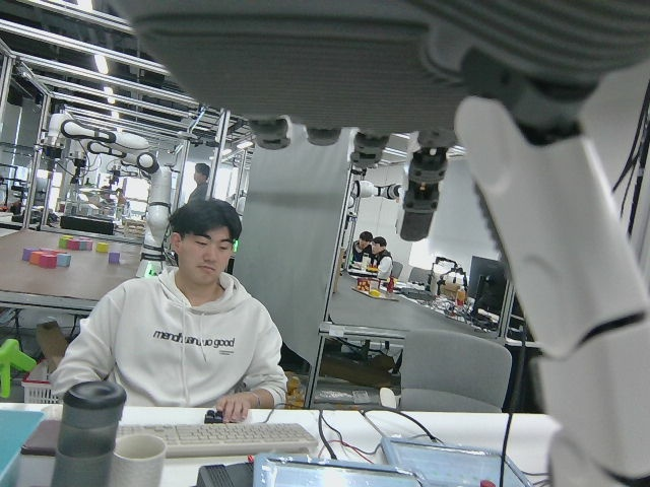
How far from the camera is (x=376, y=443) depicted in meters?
1.121

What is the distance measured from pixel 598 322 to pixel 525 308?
14mm

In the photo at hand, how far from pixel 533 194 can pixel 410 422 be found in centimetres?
131.8

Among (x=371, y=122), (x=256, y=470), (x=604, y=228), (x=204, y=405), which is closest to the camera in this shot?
(x=604, y=228)

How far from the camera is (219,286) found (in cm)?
149.9

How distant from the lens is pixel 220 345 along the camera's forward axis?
140.1 cm

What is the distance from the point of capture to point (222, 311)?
1.445 meters

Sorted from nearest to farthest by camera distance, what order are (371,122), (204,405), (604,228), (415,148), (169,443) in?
(604,228)
(371,122)
(415,148)
(169,443)
(204,405)

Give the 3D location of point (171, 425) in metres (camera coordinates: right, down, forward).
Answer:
(-0.327, 0.388, 0.987)

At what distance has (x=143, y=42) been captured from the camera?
0.085 metres

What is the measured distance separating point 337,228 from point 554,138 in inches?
89.28

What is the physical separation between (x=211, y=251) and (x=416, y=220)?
46.24 inches

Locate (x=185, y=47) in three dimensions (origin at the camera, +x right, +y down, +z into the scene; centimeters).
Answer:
(-2.6, -3.5, 8.5)

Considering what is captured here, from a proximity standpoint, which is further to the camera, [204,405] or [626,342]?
[204,405]

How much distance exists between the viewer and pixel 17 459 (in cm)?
62.2

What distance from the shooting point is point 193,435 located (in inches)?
37.68

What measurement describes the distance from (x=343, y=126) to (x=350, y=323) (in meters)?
2.402

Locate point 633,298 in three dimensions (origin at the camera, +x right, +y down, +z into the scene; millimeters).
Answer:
(52, 10, 79)

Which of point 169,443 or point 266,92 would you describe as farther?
point 169,443

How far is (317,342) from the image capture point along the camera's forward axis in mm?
2366

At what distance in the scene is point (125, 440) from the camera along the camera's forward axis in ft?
2.500

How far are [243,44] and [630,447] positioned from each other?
10.5cm
